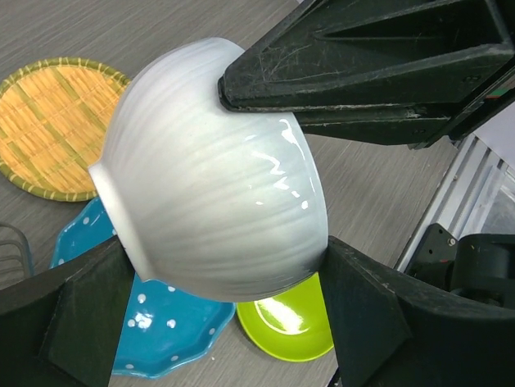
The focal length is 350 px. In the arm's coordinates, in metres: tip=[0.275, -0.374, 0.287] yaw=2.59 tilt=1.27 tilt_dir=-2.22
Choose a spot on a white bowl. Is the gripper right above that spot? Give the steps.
White bowl: at (204, 172)
Where the gripper would land: (224, 241)
Error right in the picture ≈ -0.018 m
Error up in the picture ≈ 0.010 m
Picture right, in the arm's axes = (cos(yaw), sin(yaw)) = (cos(2.59), sin(2.59)) = (-0.852, 0.524)
Picture up, in the arm's axes = (-sin(yaw), cos(yaw)) = (-0.524, -0.852)
Move = error right × picture right + error up × picture up = -0.018 × (-0.852, 0.524) + 0.010 × (-0.524, -0.852) = (0.010, -0.018) m
Goal = tip + move = (0.275, -0.374) + (0.010, -0.018) = (0.285, -0.392) m
Length of the move = √(0.010² + (-0.018)²) = 0.021 m
Lined up (within 0.02 m)? 0.021 ≥ 0.02, so no
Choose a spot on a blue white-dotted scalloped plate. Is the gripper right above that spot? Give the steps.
Blue white-dotted scalloped plate: at (174, 323)
Where the gripper would land: (224, 241)
Error right in the picture ≈ 0.015 m (as if seen from straight overhead; perspective puts the point's pixel left of the landing spot)
Error up in the picture ≈ -0.022 m
Picture right, in the arm's axes = (cos(yaw), sin(yaw)) = (cos(2.59), sin(2.59)) = (-0.852, 0.524)
Picture up, in the arm's axes = (-sin(yaw), cos(yaw)) = (-0.524, -0.852)
Move = error right × picture right + error up × picture up = 0.015 × (-0.852, 0.524) + (-0.022) × (-0.524, -0.852) = (-0.001, 0.027) m
Goal = tip + move = (0.275, -0.374) + (-0.001, 0.027) = (0.274, -0.347) m
Length of the move = √((-0.001)² + 0.027²) = 0.027 m
Lined up (within 0.02 m)? 0.027 ≥ 0.02, so no
